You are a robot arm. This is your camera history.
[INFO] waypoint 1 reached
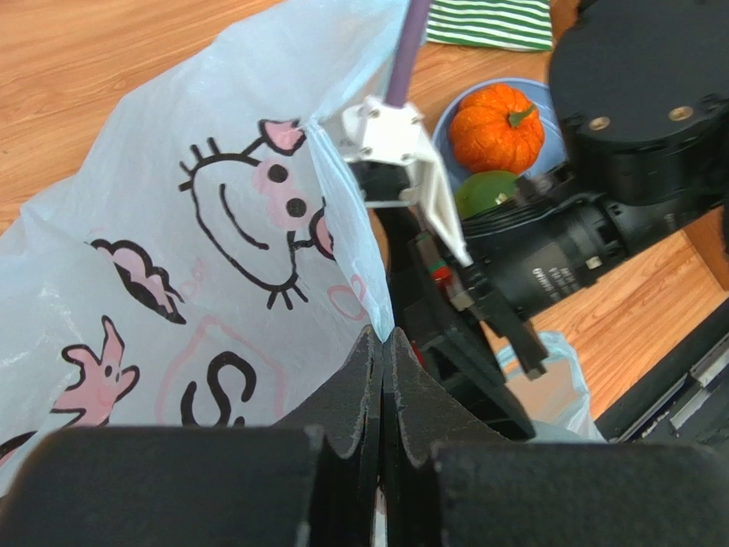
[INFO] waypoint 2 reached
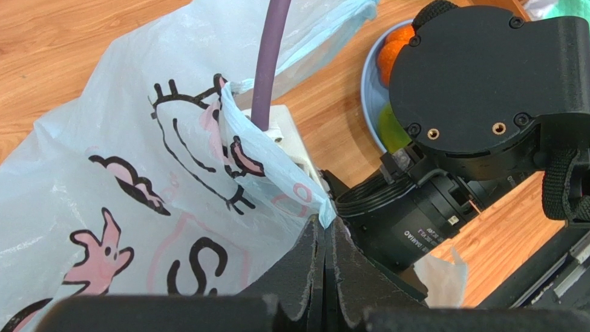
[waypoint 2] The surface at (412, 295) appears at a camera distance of 22 centimeters.
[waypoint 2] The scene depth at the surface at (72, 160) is 33 centimeters.
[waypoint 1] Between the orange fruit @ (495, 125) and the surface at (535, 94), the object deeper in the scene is the surface at (535, 94).
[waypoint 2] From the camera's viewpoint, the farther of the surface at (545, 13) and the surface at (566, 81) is the surface at (545, 13).
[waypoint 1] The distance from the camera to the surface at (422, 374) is 11 centimeters.
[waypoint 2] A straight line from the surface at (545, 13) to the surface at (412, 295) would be 41 centimeters long.
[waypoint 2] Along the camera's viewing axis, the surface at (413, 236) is 21 centimeters out.
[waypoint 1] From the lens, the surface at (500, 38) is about 47 centimeters away.
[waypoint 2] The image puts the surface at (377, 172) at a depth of 23 centimeters.
